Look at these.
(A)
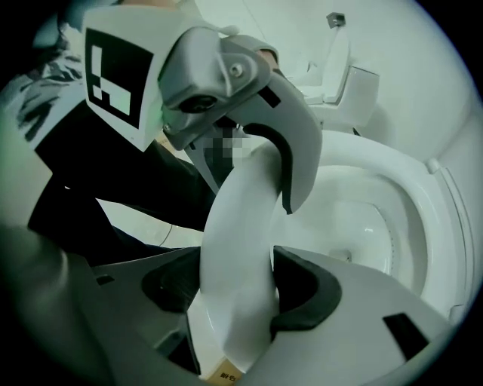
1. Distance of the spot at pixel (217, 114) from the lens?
3.2 inches
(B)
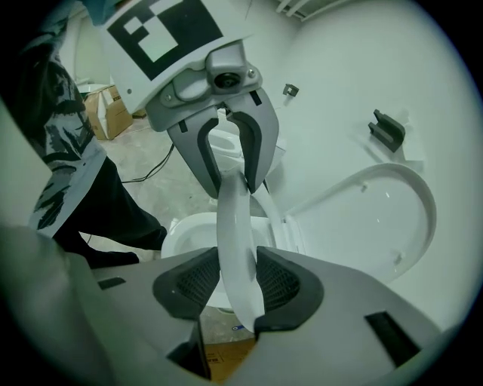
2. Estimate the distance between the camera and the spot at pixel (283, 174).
39.2 inches
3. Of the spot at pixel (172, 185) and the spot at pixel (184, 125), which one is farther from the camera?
the spot at pixel (172, 185)
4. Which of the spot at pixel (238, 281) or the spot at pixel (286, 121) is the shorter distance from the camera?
the spot at pixel (238, 281)
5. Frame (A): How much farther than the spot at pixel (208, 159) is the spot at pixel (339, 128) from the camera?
14.1 inches
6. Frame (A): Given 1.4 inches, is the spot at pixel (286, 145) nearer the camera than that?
no
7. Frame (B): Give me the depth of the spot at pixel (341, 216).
12.8 inches
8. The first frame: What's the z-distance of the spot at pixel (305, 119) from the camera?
2.5 inches
